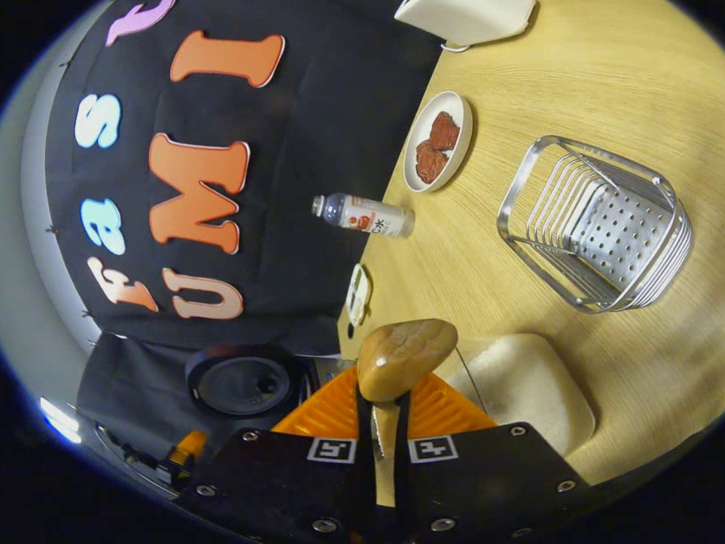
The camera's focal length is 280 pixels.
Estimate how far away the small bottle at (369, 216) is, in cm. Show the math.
True size ≈ 18.5 cm
Endpoints: (313, 204), (412, 225)
Apparent size = √((412 − 313)² + (225 − 204)²) = 101 px
Depth = focal length × true size / apparent size = 280 × 18.5 / 101 = 51.3 cm
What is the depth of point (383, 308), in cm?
61.3
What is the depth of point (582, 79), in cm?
17.5
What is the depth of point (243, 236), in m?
0.75
